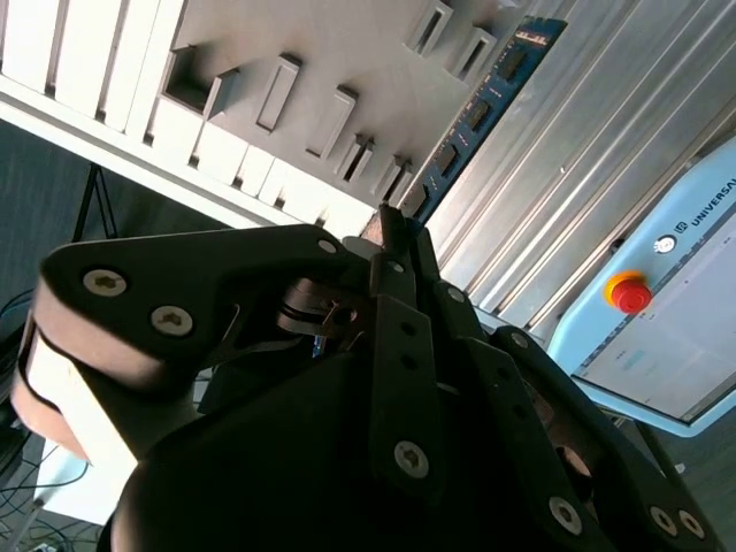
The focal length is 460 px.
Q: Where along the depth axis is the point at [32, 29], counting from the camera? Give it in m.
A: 0.335
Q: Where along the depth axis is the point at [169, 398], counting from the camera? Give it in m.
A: 0.074
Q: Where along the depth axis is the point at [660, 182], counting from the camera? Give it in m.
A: 0.385
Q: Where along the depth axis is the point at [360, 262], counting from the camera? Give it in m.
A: 0.126
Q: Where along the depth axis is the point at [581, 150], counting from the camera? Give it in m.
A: 0.372
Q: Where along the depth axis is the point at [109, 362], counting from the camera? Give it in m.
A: 0.070
